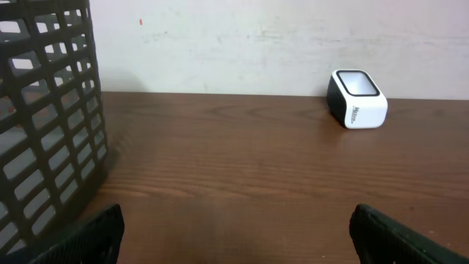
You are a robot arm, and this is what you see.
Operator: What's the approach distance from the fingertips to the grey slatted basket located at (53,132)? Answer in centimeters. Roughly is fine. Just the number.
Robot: 12
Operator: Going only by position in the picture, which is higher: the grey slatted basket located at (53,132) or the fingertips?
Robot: the grey slatted basket located at (53,132)
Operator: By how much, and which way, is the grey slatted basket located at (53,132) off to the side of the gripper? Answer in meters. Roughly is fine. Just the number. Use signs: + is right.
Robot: -0.17
